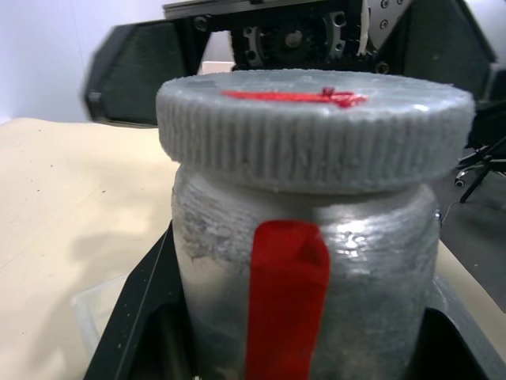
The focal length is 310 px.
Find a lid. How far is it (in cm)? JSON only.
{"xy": [316, 127], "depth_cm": 5.1}
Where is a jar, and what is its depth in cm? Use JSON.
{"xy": [303, 276], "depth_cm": 5.7}
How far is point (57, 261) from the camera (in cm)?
30.7
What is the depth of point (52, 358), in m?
0.213
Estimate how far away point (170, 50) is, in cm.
9.7
